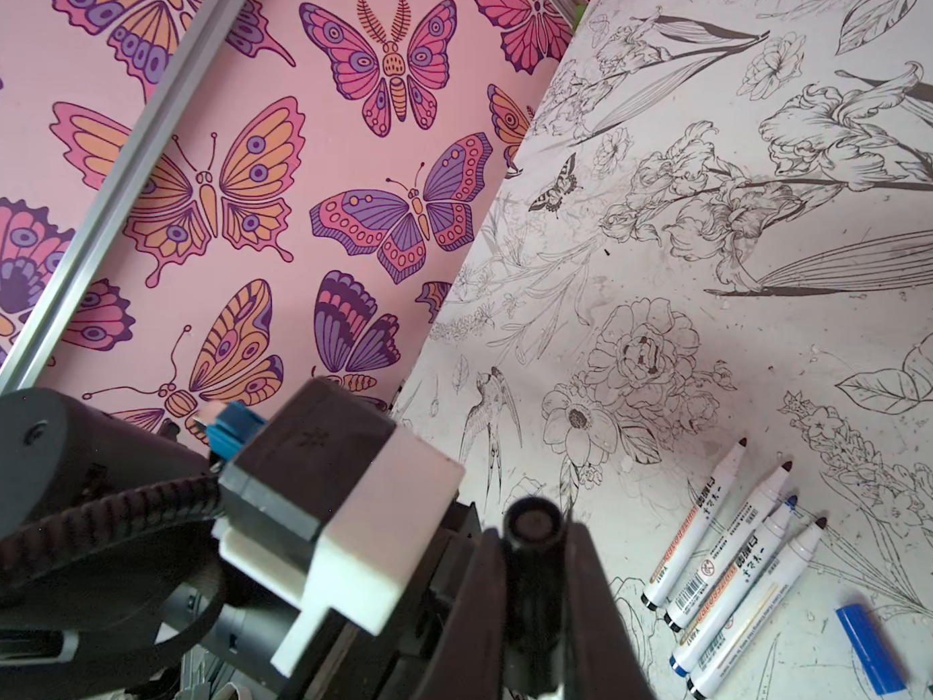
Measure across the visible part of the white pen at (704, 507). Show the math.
Actual size ≈ 12.5 cm
Edge pixels: (648, 606), (745, 438)
Size in pixels = √((745 - 648)² + (606 - 438)²) = 194 px
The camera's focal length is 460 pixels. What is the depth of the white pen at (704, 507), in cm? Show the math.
Depth = focal length · actual size / size in pixels = 460 · 12.5 / 194 = 29.6 cm
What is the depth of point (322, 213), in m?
0.63
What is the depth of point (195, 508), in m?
0.12
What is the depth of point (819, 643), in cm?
24.8
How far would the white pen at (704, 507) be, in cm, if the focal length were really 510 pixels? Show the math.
Depth = focal length · actual size / size in pixels = 510 · 12.5 / 194 = 32.9 cm
